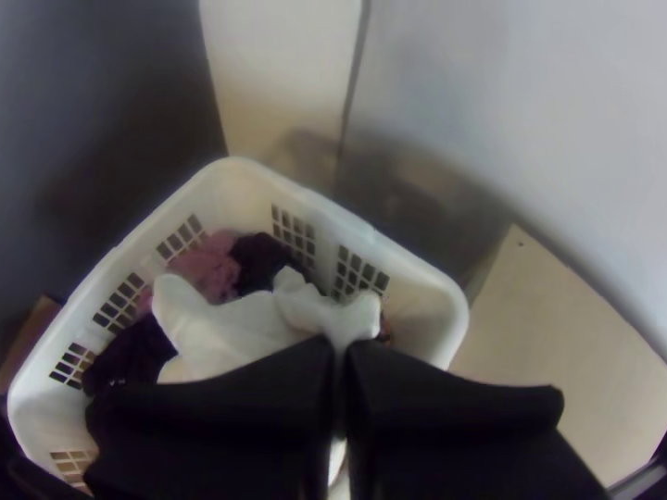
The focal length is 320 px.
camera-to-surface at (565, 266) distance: 38.4 centimetres
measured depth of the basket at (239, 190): 46.5 centimetres
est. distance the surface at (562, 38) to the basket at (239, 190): 52.5 centimetres
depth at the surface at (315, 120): 74.5 centimetres
